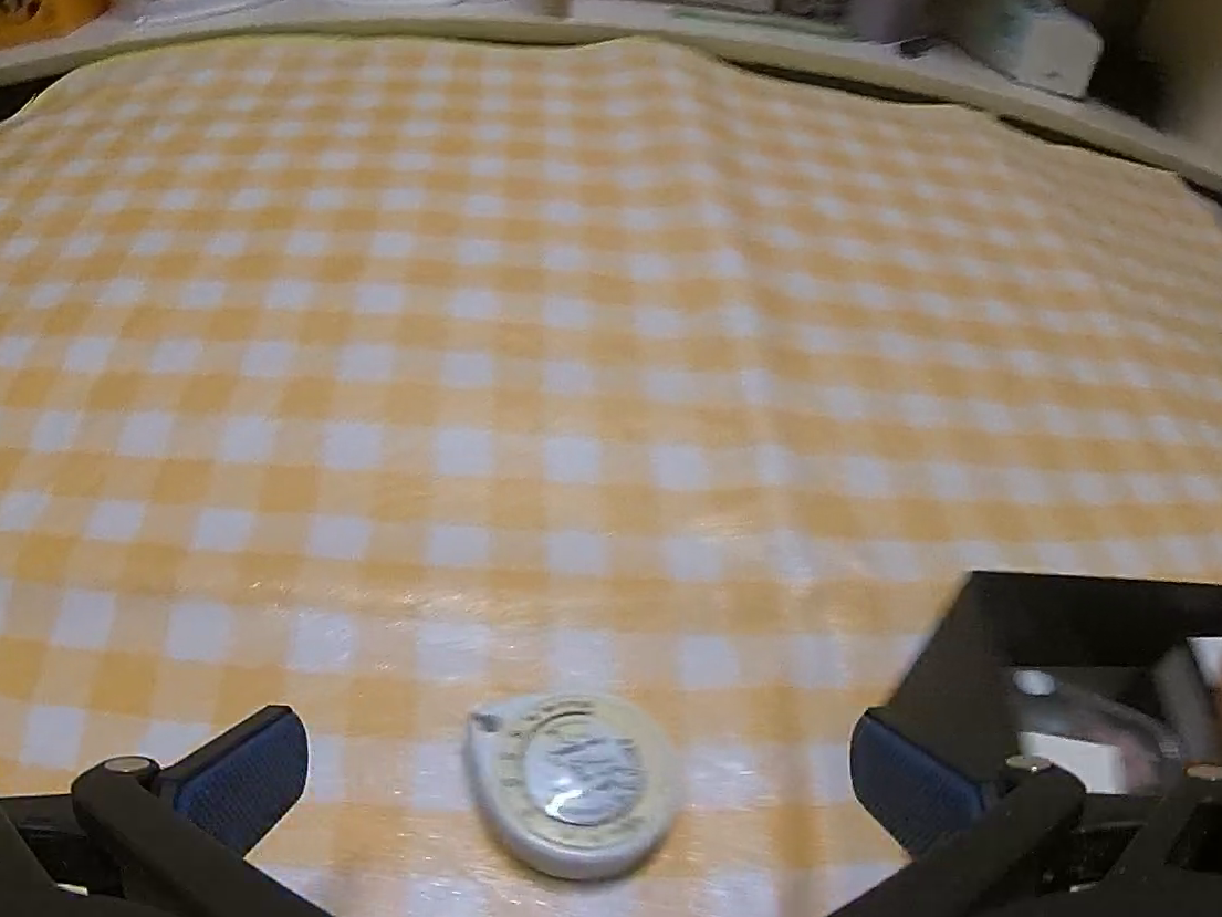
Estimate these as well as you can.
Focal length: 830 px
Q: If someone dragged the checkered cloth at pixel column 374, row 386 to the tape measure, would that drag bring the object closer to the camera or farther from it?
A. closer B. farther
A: A
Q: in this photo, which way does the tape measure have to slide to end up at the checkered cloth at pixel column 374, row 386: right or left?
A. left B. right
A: A
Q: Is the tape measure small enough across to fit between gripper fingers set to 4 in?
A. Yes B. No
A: A
